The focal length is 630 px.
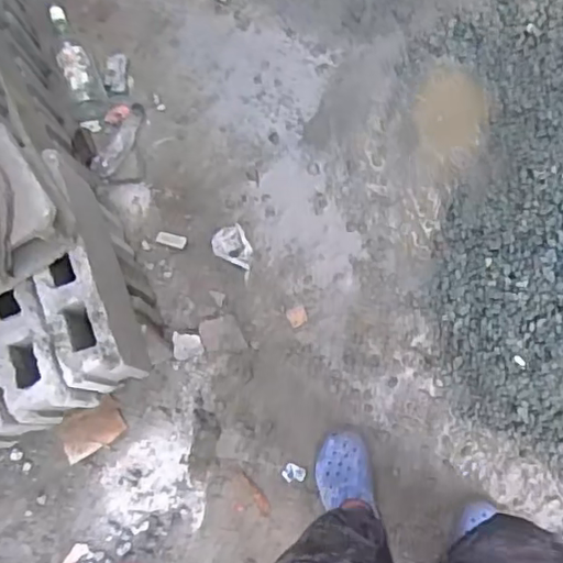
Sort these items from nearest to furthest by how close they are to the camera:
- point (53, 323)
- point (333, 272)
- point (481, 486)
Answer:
point (53, 323), point (481, 486), point (333, 272)

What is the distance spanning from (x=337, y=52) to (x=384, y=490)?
100.0 cm

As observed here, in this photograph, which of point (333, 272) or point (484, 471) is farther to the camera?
point (333, 272)

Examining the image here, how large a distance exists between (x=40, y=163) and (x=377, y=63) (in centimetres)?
81.3

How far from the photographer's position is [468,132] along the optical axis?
144.0cm

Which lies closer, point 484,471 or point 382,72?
point 484,471

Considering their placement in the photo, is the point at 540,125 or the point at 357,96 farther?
the point at 357,96

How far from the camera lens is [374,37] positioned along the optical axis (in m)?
1.487

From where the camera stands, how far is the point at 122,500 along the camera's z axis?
1.338 m

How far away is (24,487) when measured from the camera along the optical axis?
4.469ft

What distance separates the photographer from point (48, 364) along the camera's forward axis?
1042 millimetres

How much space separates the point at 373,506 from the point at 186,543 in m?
0.394

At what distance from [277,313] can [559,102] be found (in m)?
0.763

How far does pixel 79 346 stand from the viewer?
1.040 m

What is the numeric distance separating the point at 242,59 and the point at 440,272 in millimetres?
673

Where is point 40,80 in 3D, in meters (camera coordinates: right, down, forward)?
(-0.496, -0.417, 1.411)

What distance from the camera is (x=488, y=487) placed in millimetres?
1293

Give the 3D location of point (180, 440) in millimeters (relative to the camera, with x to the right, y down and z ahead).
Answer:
(-206, 334, 1345)

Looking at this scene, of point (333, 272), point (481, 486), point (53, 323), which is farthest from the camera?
point (333, 272)

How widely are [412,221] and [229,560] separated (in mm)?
828

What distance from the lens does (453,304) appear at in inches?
52.93

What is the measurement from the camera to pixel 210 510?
1.325 m

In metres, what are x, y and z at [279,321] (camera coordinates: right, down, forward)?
(0.000, 0.090, 1.410)
